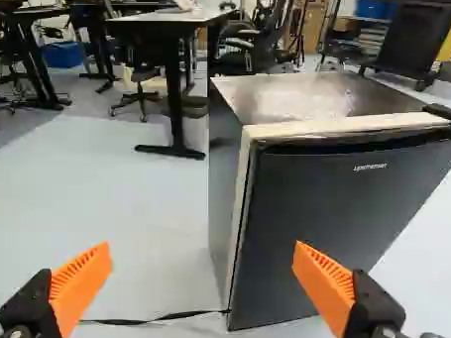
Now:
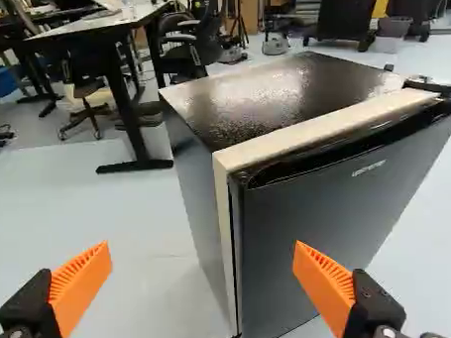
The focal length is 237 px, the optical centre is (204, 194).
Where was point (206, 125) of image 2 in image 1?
[244, 110]
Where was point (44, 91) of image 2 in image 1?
[105, 71]
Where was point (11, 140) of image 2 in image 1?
[68, 107]
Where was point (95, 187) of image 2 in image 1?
[130, 163]
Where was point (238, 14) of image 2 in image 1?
[299, 32]
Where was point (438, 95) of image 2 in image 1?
[450, 122]
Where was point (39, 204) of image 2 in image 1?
[80, 165]
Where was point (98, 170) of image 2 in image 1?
[136, 148]
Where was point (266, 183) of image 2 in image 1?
[281, 153]
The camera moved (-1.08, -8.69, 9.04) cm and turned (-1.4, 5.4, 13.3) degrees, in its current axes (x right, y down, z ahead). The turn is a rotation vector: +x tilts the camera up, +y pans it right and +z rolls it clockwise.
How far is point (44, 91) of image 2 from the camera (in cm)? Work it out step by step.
In image 1: (105, 71)
Lens distortion: small
Corrected for the turn = (105, 71) rotated by (1.4, -5.4, -13.3) degrees = (48, 88)
Parallax in x = 48 − 44 = 4 px, too small to triangulate
Depth by eye ≈ 309.4 cm
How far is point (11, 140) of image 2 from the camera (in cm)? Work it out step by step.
In image 1: (68, 107)
Lens distortion: small
Corrected for the turn = (68, 107) rotated by (1.4, -5.4, -13.3) degrees = (17, 133)
Parallax in y = 133 − 140 = -7 px, too small to triangulate
Depth by eye ≈ 223.4 cm
